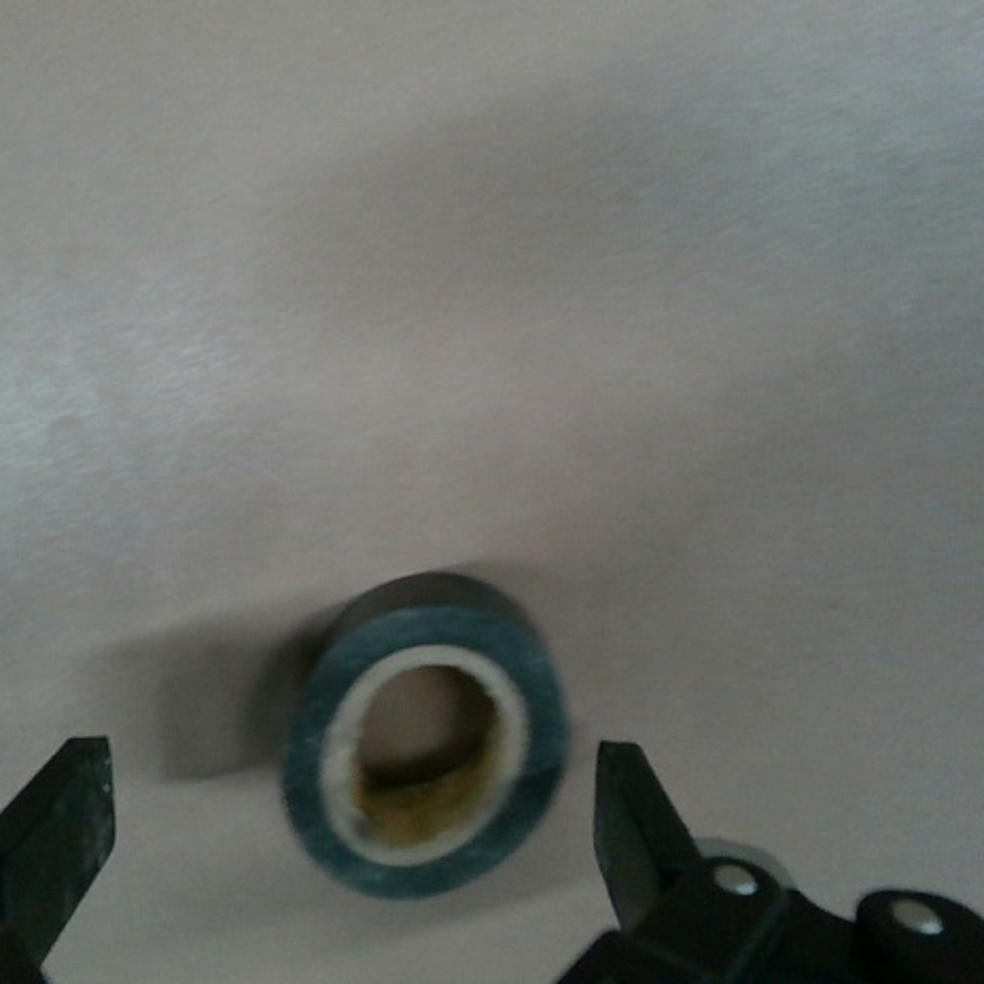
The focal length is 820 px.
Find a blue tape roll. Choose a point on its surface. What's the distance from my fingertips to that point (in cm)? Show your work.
Where the fingertips would meet: pixel (353, 794), depth ≈ 16.4 cm
Blue tape roll: pixel (420, 622), depth ≈ 13.5 cm
Forward = object depth - fingertip depth = 13.5 - 16.4 = -2.9 cm
Right of the fingertips ≈ 1.3 cm
Down from the fingertips ≈ -4.0 cm
Distance = √(forward² + right² + down²) = √((-2.9)² + 1.3² + (-4.0)²) = 5.1 cm
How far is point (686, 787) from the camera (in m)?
0.16
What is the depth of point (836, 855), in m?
0.16
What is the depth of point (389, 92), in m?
0.13
